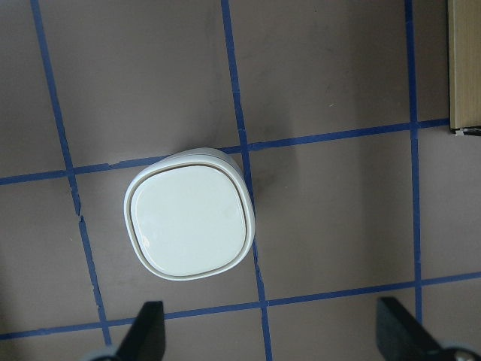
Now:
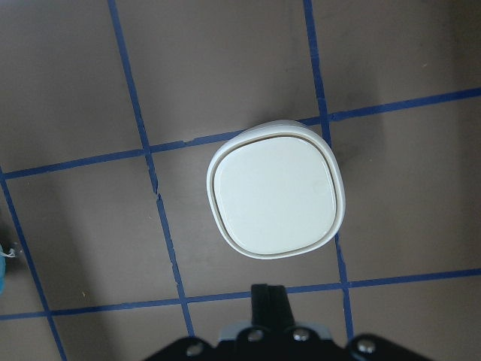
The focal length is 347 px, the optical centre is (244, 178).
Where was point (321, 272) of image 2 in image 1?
[241, 292]
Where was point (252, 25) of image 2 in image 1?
[179, 58]
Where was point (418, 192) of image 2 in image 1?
[328, 217]
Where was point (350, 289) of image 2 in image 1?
[268, 308]
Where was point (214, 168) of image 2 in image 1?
[131, 193]
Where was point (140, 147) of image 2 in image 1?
[64, 169]
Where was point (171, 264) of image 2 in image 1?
[93, 287]
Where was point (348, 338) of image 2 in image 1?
[266, 355]
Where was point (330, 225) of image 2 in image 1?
[240, 248]
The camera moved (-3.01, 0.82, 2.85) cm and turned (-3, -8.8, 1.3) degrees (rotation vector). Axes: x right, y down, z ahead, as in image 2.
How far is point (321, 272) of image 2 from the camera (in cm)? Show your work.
Same point in image 1: (241, 292)
Lens distortion: small
With the camera's turn undone = (241, 292) rotated by (3, 8.8, -1.3) degrees = (297, 273)
Disparity in x = 297 - 321 = -24 px
Pixels from centre = 297 - 244 = 53 px
Depth = (focal length * move right - pixels from centre * move ahead) / disparity = (347 * (-3.01) - 53 * 2.85) / (-24) = (-1044.47 - 151.05) / (-24) = -1195.52 / (-24) = 49.8 cm
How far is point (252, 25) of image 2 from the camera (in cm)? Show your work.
Same point in image 1: (179, 58)
Lens distortion: small
With the camera's turn undone = (179, 58) rotated by (3, 8.8, -1.3) degrees = (229, 40)
Disparity in x = 229 - 252 = -23 px
Pixels from centre = 229 - 244 = -15 px
Depth = (focal length * move right - pixels from centre * move ahead) / disparity = (347 * (-3.01) - (-15) * 2.85) / (-23) = (-1044.47 - (-42.75)) / (-23) = -1001.72 / (-23) = 43.6 cm
